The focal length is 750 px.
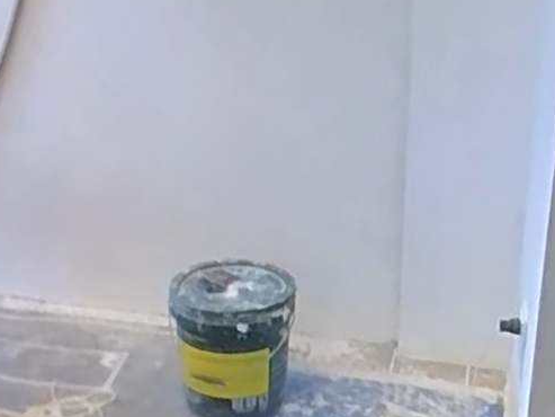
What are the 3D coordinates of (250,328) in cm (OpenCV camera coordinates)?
(-5.8, 25.5, 159.9)

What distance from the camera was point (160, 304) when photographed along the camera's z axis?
2.144 metres

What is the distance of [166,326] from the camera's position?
2.093m

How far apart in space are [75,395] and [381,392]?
29.49 inches

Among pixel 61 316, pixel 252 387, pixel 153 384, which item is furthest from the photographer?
pixel 61 316

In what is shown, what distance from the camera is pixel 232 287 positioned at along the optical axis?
5.640 feet

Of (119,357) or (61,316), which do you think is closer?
(119,357)

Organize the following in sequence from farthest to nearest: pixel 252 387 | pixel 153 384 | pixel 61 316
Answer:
pixel 61 316
pixel 153 384
pixel 252 387

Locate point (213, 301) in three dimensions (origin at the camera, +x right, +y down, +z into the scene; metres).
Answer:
(-0.141, 0.204, 1.649)

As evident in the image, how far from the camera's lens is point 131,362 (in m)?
1.970

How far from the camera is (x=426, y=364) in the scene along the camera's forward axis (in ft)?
6.467

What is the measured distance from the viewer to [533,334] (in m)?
1.600

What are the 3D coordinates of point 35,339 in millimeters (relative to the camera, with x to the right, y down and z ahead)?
(-681, 369, 2093)

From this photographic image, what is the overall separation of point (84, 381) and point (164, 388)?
216mm

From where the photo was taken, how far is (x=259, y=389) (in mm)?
1692

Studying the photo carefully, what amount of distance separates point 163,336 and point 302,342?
388 mm

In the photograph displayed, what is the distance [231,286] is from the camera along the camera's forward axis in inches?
67.98

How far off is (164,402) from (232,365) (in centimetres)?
25.6

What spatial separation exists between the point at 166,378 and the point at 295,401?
1.080 feet

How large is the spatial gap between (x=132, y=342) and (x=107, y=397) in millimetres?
233

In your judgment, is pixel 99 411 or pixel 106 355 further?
pixel 106 355

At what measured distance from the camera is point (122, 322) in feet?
6.960

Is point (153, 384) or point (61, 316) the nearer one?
point (153, 384)
